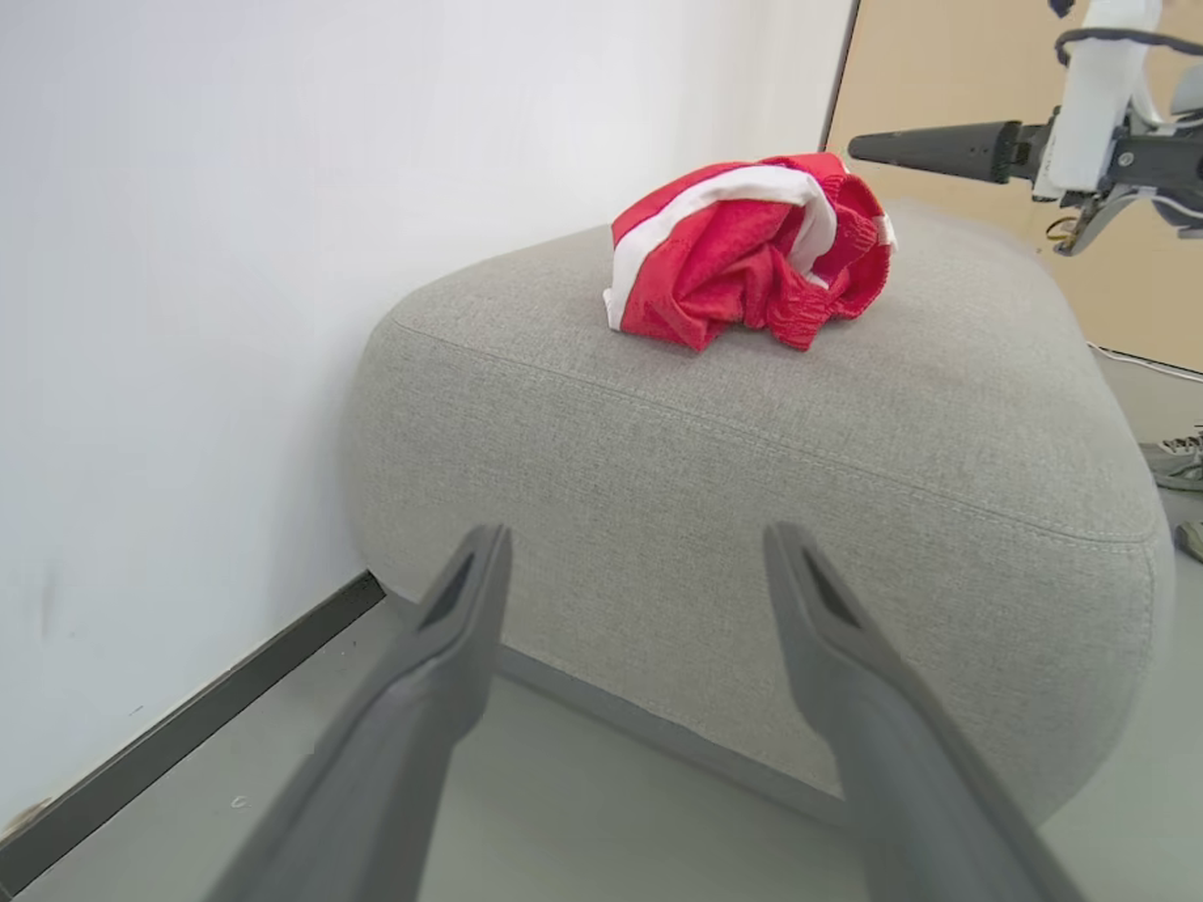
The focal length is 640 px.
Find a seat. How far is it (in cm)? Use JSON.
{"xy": [858, 447], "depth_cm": 34.8}
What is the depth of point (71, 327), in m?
0.334
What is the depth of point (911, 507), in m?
0.334
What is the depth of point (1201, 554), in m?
0.906
